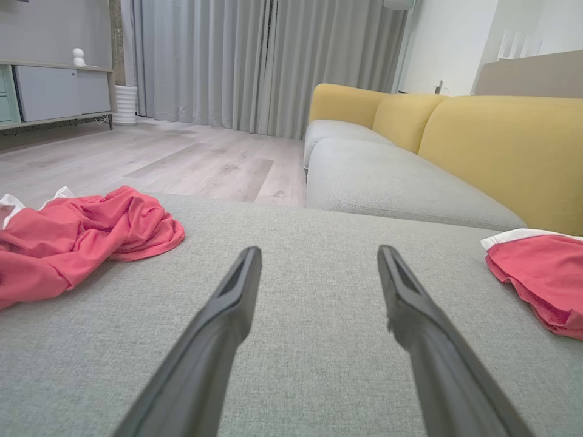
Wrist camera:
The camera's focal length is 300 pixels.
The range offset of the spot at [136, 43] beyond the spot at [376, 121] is 0.81 m.
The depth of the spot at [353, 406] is 0.19 m.
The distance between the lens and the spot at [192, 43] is 3.50 m.
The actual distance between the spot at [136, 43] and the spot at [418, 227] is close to 4.11 m.
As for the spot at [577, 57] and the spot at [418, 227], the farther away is the spot at [577, 57].
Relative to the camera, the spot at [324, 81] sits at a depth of 3.56 m.
